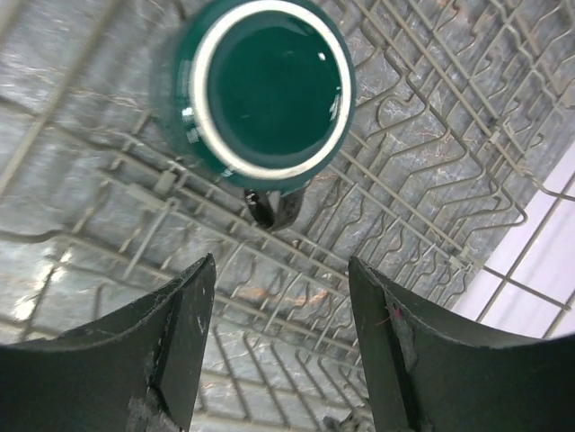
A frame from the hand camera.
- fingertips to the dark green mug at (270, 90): 7.2cm
